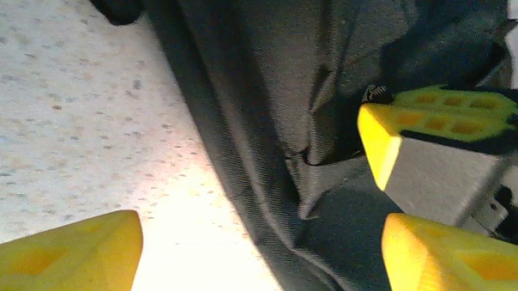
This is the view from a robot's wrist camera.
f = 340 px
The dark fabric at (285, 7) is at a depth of 149 mm.
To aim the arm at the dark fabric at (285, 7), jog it 10 mm right and 45 mm up.
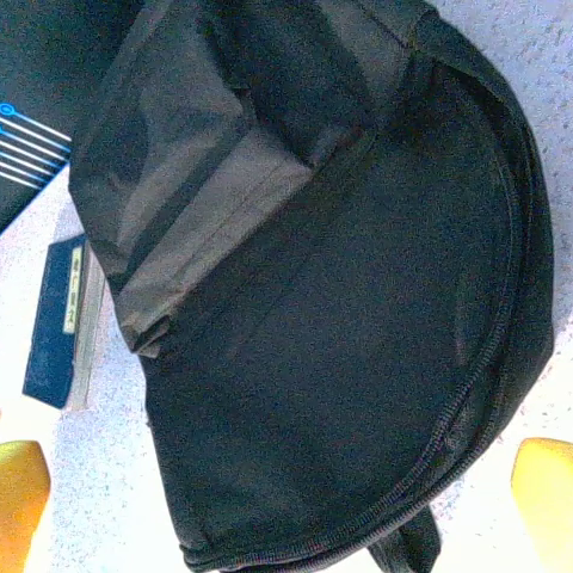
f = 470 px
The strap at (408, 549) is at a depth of 246 mm.
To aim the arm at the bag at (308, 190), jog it 19 mm right and 4 mm up.
